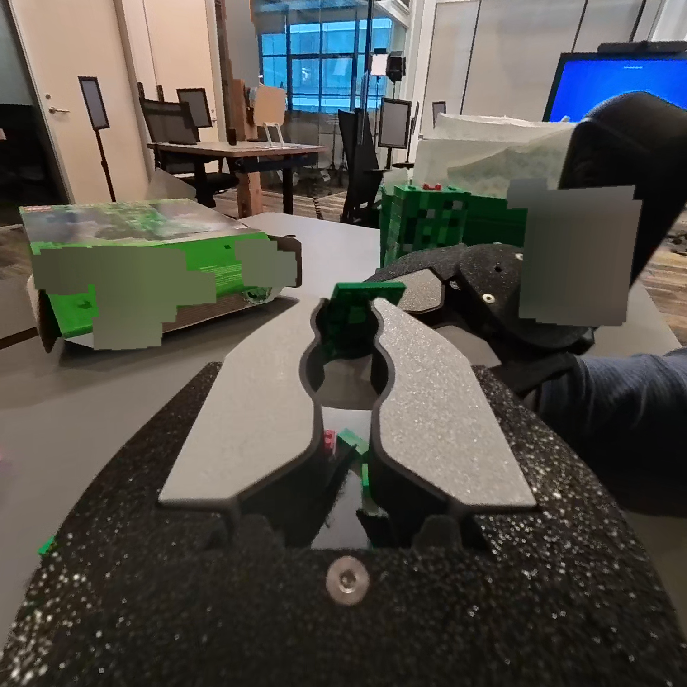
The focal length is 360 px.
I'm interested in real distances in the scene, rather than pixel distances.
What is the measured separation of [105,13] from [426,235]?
15.195ft

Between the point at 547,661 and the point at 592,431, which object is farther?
the point at 592,431

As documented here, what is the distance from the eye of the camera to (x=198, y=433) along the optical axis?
0.249 feet

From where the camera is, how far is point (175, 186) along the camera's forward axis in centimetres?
246.9

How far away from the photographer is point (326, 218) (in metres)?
3.541

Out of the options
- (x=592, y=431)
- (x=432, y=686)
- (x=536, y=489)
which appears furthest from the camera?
(x=592, y=431)

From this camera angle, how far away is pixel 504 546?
59mm

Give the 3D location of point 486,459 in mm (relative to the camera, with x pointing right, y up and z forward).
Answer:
(28, -22, 72)

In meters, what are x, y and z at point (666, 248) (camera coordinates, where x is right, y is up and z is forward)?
(3.179, 0.947, 3.533)

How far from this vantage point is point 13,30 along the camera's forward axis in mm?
2681

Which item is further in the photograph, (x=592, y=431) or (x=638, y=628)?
(x=592, y=431)

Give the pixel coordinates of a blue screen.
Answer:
(633,82)

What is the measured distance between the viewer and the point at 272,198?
171.54 inches

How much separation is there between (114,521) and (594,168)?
0.181m

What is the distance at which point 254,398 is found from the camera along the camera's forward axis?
84 millimetres

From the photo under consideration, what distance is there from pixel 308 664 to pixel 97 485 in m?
0.047

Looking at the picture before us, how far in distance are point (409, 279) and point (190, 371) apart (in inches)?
8.52

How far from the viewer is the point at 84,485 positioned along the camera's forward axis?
0.711ft
